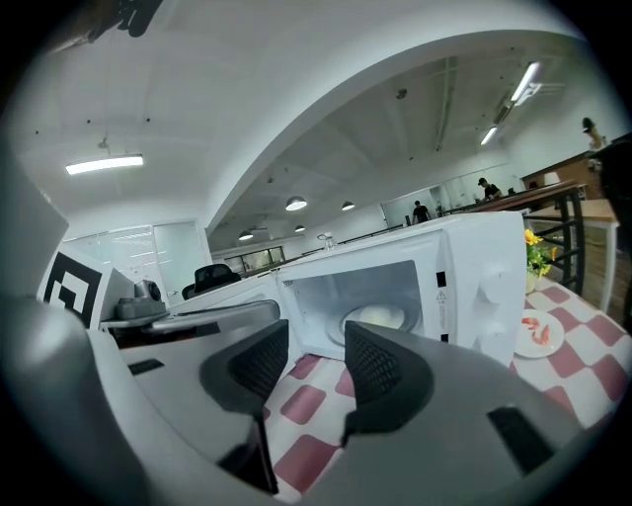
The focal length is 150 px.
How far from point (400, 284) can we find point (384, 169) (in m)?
5.190

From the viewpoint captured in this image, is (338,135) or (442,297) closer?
(442,297)

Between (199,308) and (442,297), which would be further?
(199,308)

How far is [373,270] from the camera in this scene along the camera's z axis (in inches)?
18.88

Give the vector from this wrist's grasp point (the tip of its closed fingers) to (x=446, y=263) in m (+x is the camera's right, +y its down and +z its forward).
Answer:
(0.170, -0.036, 0.046)

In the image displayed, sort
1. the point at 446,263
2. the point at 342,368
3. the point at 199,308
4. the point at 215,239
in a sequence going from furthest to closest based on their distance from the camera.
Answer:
the point at 215,239
the point at 342,368
the point at 199,308
the point at 446,263

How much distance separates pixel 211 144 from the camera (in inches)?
85.80

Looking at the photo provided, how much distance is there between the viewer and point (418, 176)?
389.6 centimetres

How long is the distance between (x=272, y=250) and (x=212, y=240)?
7.201 feet

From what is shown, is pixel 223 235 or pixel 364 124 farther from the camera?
pixel 223 235

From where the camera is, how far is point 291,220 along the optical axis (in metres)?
5.694

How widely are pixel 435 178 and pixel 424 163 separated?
597mm

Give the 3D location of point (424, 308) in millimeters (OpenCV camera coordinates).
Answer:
(158, 88, 185)

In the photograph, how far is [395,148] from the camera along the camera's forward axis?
328.4 cm

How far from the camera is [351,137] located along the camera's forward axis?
2.783 m

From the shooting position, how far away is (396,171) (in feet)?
13.774

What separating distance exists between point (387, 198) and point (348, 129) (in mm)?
2753

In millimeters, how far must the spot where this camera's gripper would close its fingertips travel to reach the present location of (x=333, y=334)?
289

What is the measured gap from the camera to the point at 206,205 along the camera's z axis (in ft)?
8.804

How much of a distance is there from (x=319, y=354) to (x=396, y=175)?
211.87 inches

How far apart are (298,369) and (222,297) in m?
0.252

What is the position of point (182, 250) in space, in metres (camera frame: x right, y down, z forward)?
(-2.728, 0.021, 2.402)

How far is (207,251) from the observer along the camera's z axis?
274.7cm

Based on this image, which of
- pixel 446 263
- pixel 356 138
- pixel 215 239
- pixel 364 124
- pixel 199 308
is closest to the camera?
pixel 446 263

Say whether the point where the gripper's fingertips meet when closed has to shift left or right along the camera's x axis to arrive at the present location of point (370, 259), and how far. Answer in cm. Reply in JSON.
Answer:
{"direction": "right", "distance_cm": 8.8}

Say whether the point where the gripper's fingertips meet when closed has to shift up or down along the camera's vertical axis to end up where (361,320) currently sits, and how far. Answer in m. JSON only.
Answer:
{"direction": "down", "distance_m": 0.113}

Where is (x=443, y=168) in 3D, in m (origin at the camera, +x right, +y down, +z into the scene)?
(3.863, -2.477, 3.408)
